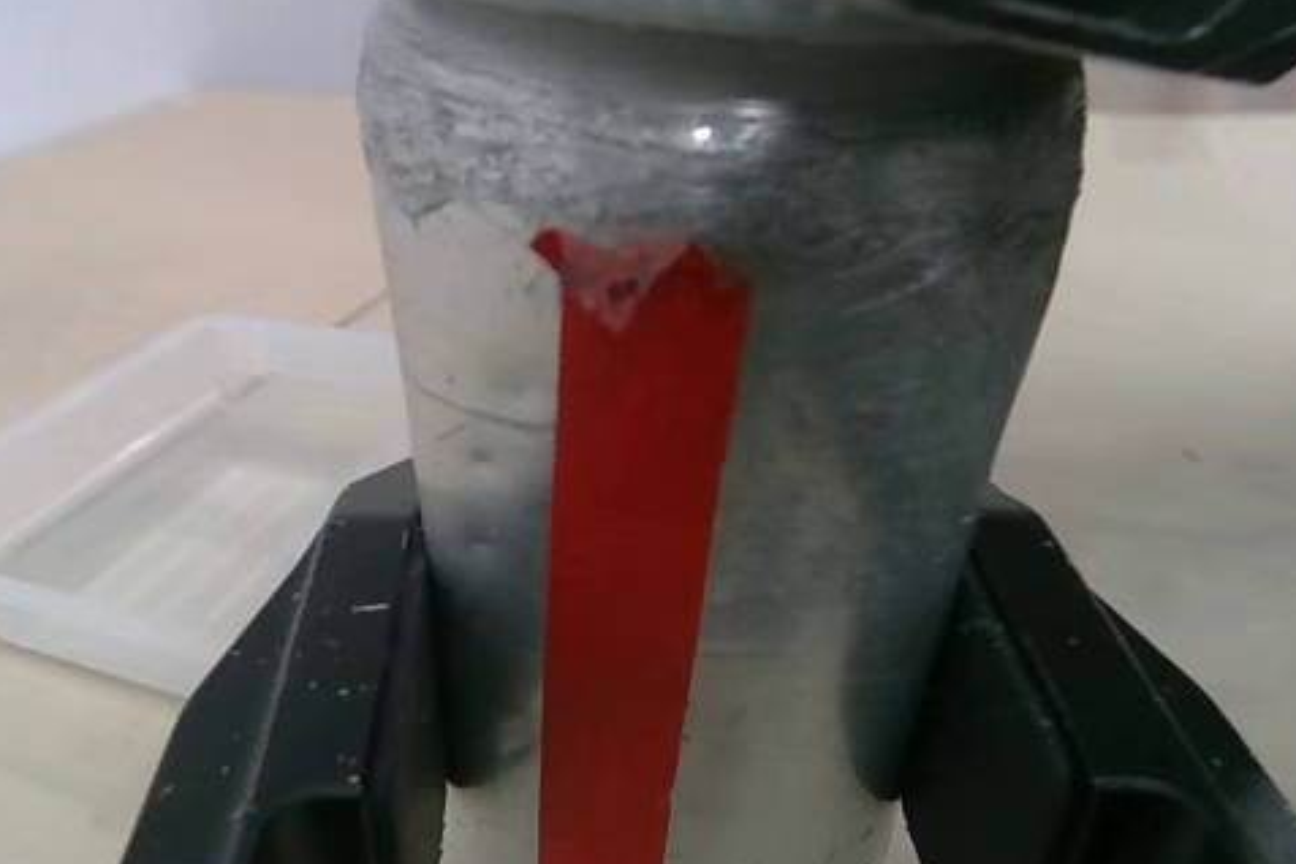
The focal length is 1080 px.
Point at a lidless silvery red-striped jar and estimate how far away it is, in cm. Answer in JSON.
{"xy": [724, 229], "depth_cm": 5.5}
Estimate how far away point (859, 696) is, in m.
0.07
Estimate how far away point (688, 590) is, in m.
0.06
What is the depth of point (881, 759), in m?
0.08
